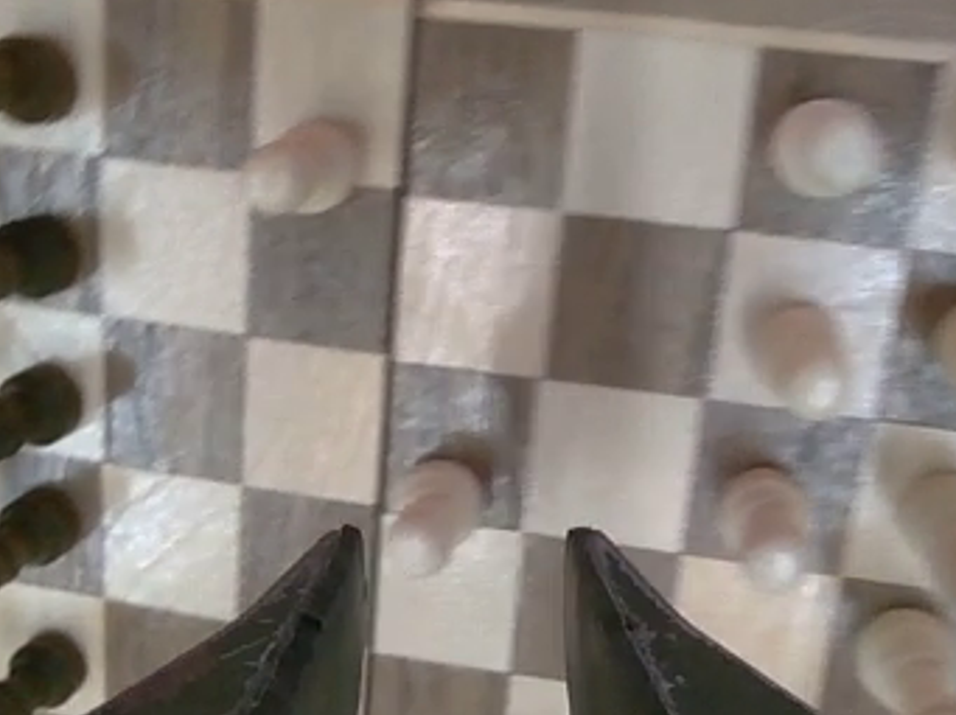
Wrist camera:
Operator: Figure out whether the pale tan pawn at pixel (309, 169) lies left or right of the hand.
Robot: Measured against the claw, the pale tan pawn at pixel (309, 169) lies left.
Operator: how far left-right is the board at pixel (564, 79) relative to the hand
Robot: The off-center distance of the board from the gripper centerline is 1.6 centimetres to the right.
Operator: Along the approach direction, how far is the pale tan pawn at pixel (309, 169) past the fingertips?
Robot: Looking down the gripper's axis, the fingertips are behind the pale tan pawn at pixel (309, 169) by 6.3 centimetres.
